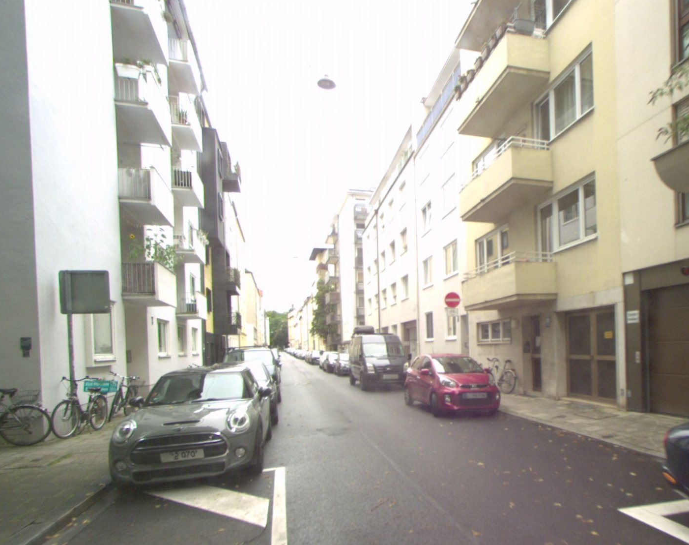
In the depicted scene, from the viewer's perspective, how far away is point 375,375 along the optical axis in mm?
17155

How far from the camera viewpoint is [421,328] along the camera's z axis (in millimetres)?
24041

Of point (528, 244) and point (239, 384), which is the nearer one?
point (239, 384)

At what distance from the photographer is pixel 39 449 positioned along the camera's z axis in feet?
27.8

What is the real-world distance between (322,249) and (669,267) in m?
75.8

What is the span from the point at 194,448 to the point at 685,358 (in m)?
7.95

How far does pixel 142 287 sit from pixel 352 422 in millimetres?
7191

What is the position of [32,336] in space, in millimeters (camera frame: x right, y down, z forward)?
(-5265, 1216, 8976)

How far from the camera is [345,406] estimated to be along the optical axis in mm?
13354

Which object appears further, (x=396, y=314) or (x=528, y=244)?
(x=396, y=314)

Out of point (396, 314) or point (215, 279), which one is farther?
point (215, 279)

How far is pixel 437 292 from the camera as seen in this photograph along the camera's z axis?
21.1 meters

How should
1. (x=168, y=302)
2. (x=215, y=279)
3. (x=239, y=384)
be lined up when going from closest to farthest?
(x=239, y=384) < (x=168, y=302) < (x=215, y=279)

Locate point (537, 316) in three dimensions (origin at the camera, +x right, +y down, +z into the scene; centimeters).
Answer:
(538, 113, 1157)

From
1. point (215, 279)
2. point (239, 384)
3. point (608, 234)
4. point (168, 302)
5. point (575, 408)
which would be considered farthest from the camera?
point (215, 279)

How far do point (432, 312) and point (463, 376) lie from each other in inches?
444

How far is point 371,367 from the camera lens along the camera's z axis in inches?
682

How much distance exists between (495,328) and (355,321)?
1369 inches

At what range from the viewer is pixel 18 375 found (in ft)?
28.9

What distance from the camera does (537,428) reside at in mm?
8288

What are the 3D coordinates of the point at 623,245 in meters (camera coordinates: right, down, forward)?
(5.67, -0.62, 8.35)

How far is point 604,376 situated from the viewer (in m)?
9.04

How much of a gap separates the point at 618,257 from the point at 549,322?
294 cm
